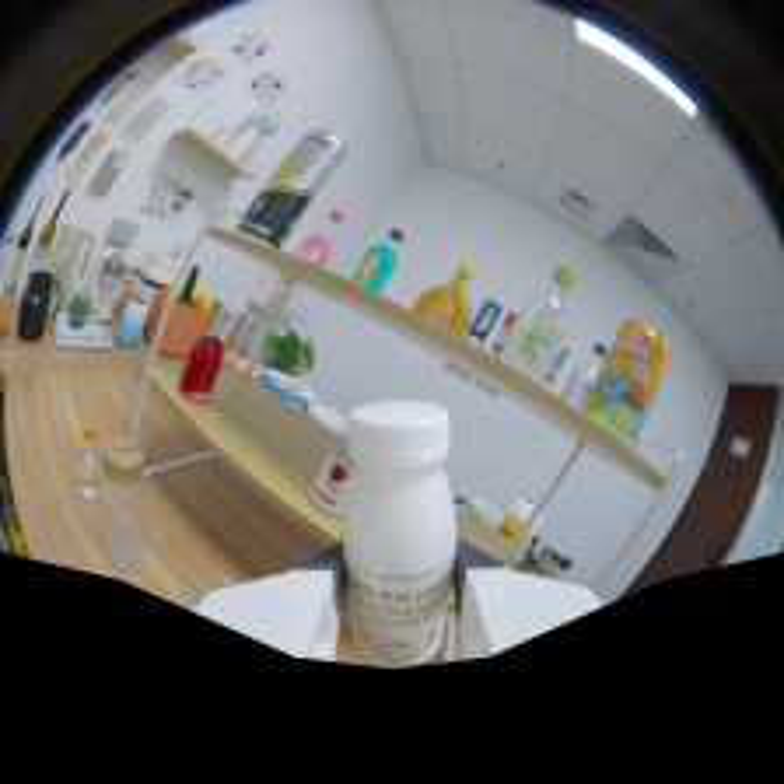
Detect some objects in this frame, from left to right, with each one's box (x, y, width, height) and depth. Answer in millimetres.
1. red liquid bottle: [178, 315, 56, 91], 257 mm
2. black silver can: [238, 130, 112, 118], 223 mm
3. green potted plant: [262, 326, 53, 52], 1439 mm
4. pink bottle: [298, 210, 45, 56], 343 mm
5. teal bottle: [350, 228, 52, 66], 327 mm
6. gold glass bottle: [413, 266, 59, 70], 315 mm
7. clear bottle green cap: [553, 266, 21, 21], 197 mm
8. orange yellow drink can: [584, 322, 84, 122], 170 mm

